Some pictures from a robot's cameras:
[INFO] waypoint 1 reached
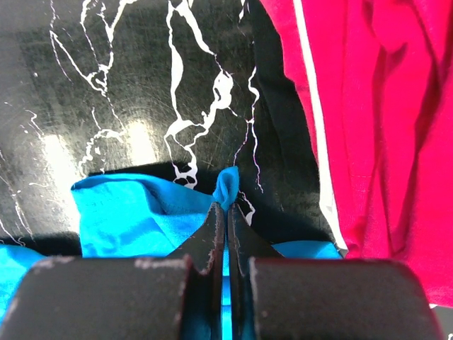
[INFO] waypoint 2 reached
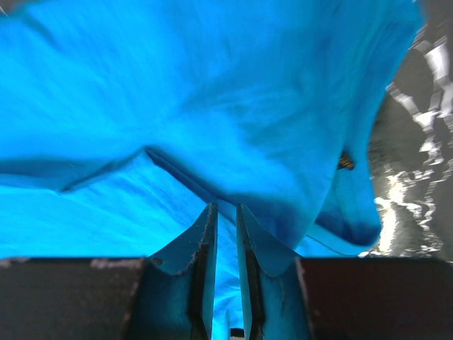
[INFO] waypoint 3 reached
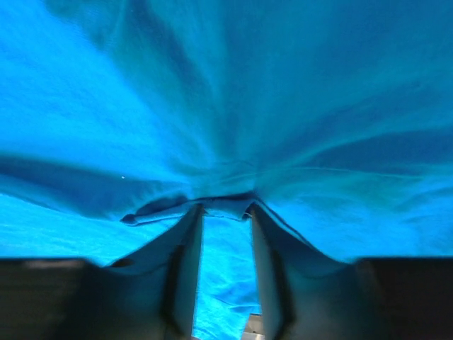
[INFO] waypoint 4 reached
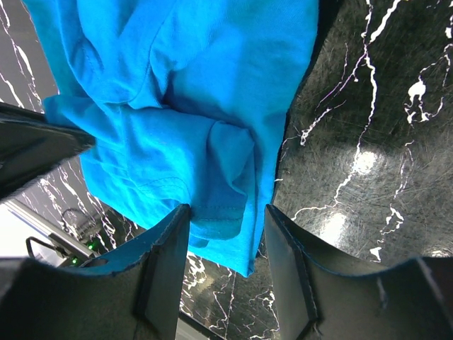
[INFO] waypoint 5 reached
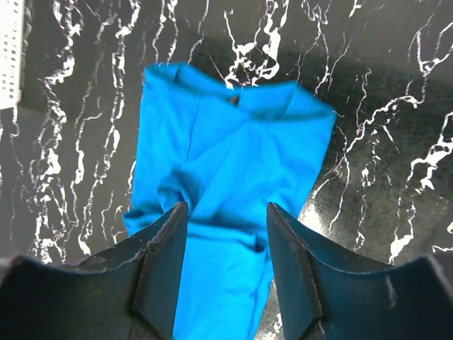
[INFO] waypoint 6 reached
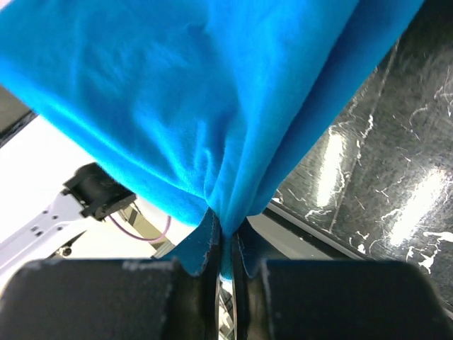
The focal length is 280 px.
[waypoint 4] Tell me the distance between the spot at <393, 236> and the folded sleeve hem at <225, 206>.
10.1 cm
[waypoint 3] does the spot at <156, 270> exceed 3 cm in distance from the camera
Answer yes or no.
Yes
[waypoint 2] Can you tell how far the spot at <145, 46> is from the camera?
14.1 cm
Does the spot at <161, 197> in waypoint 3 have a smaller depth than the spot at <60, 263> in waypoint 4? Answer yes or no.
Yes
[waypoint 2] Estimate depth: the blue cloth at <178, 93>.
15.5 cm
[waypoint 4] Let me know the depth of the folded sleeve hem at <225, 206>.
15.7 cm
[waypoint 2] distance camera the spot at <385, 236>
21.7 cm
